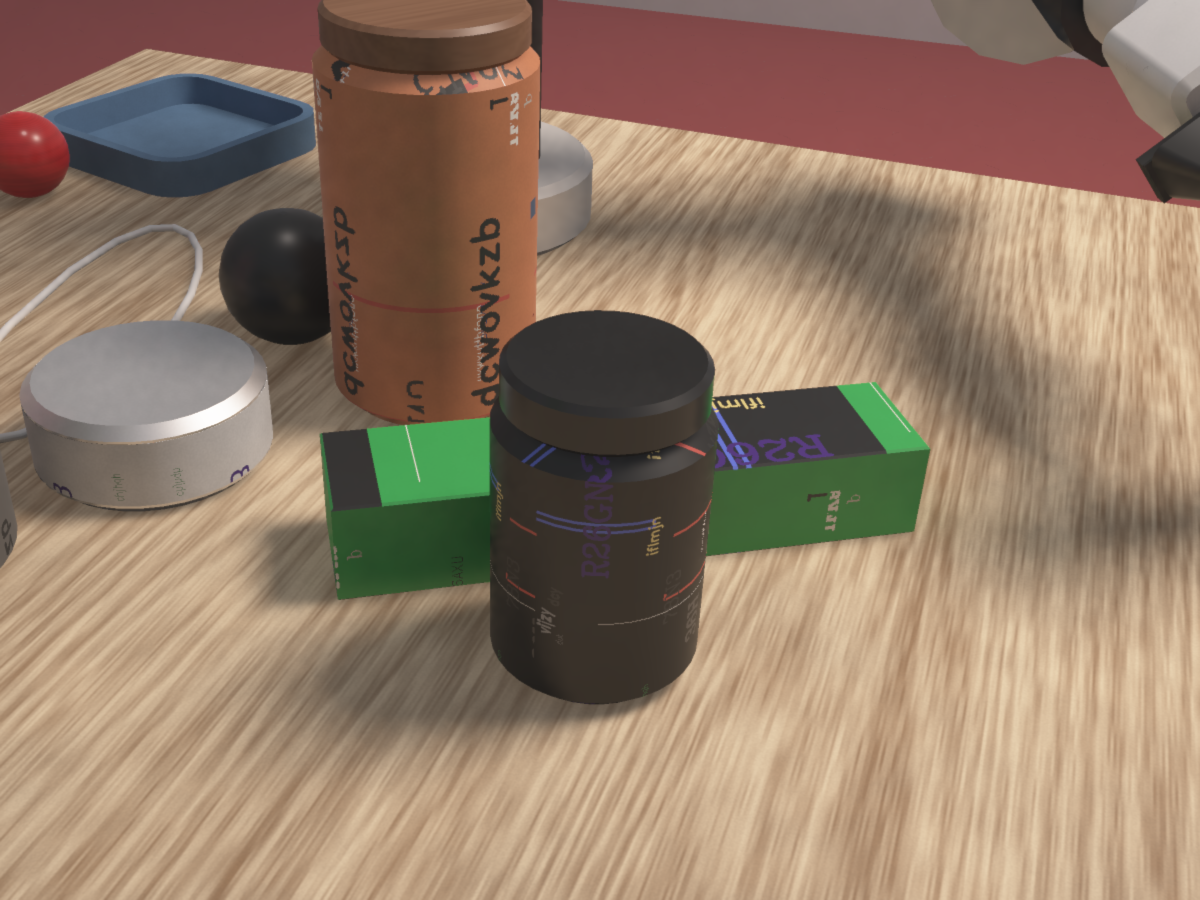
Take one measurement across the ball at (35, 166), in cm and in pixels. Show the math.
Actual span ~ 4.1 cm
Endpoints: (35, 113), (35, 196)
Span in pixels = 196 - 113 = 83 px
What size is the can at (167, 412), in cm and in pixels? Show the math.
Actual span ~ 8.2 cm
Endpoints: (27, 433), (269, 398)
Span in pixels = sqrt((269 - 27)**2 + (433 - 398)**2) = 245 px
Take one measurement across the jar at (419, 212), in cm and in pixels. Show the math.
Actual span ~ 7.8 cm
Endpoints: (323, 212), (537, 212)
Span in pixels = 537 - 323 = 214 px
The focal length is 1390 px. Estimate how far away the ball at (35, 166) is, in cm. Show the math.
Depth = focal length * actual span / span in pixels = 1390 * 4.1 / 83 = 68.7 cm
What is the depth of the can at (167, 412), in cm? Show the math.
Depth = focal length * actual span / span in pixels = 1390 * 8.2 / 245 = 46.5 cm
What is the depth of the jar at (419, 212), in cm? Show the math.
Depth = focal length * actual span / span in pixels = 1390 * 7.8 / 214 = 50.7 cm
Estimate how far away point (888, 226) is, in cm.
72.5
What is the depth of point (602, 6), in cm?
336.2
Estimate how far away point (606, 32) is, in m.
3.177
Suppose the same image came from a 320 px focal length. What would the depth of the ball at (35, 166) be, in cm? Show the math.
Depth = focal length * actual span / span in pixels = 320 * 4.1 / 83 = 15.8 cm
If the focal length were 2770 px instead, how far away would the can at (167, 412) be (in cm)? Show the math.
Depth = focal length * actual span / span in pixels = 2770 * 8.2 / 245 = 92.7 cm
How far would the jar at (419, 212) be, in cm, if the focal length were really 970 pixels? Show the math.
Depth = focal length * actual span / span in pixels = 970 * 7.8 / 214 = 35.4 cm
